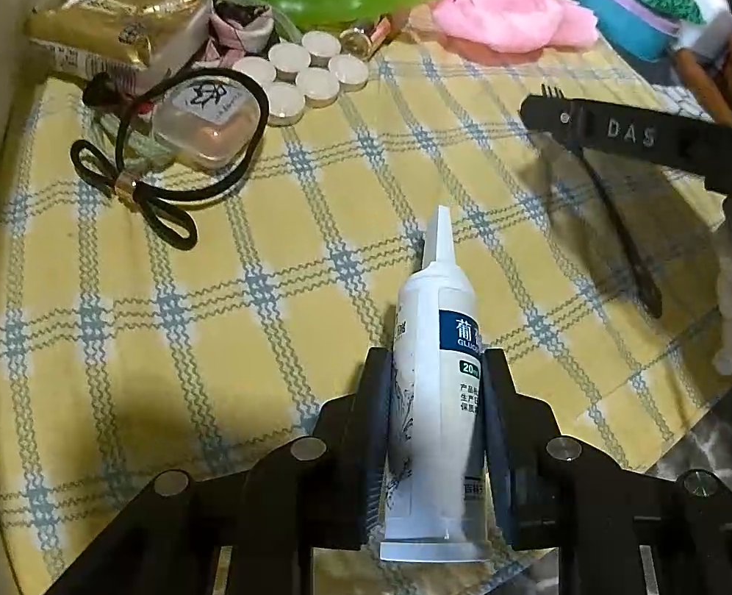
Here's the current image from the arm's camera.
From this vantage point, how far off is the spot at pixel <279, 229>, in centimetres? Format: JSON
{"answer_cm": 14.9}
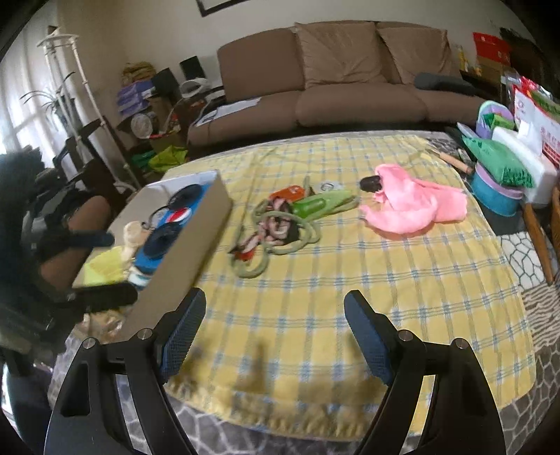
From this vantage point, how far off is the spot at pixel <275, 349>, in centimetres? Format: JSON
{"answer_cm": 18.4}
